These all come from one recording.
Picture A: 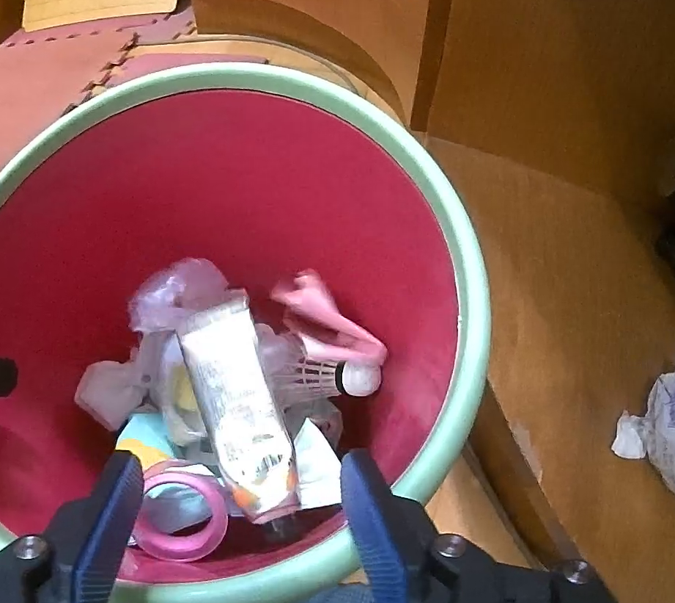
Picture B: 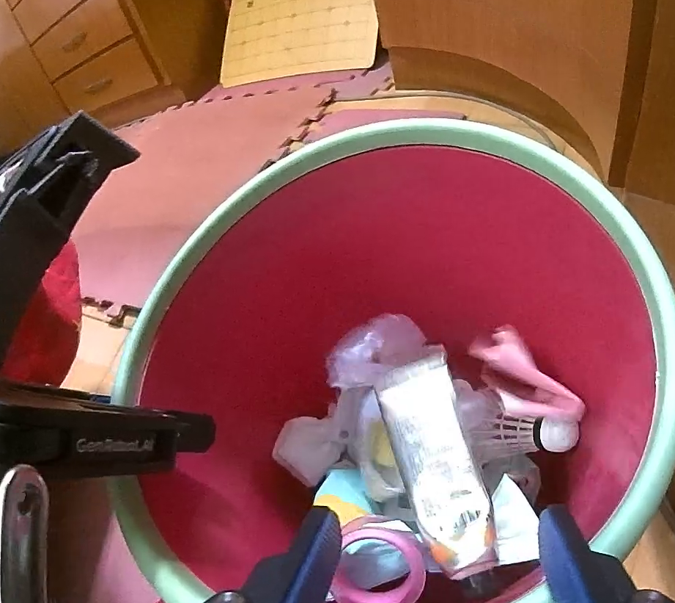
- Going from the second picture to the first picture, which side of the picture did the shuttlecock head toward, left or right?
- left
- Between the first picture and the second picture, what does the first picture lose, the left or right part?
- left
